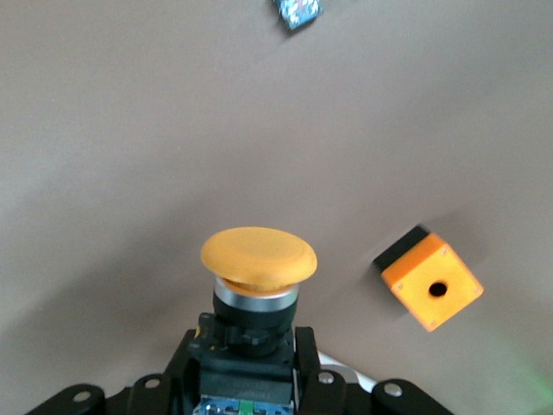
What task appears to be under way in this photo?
A gripper appears to be handling a push button, possibly to assemble it with the box nearby.
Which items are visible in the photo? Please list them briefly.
Mushroom push button, yellow-orange box with a hole, shiny blue object, black gripper.
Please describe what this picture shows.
A black gripper is at a push button with a yellow-orange mushroom head above a plain pale surface, with a yellow-orange and black box to the right and part of a shiny blue object at the top edge.
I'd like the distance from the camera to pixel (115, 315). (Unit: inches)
The camera is 17.7 inches from pixel (115, 315).
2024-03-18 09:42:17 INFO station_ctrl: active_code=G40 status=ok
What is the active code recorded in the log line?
The active code recorded is G40.
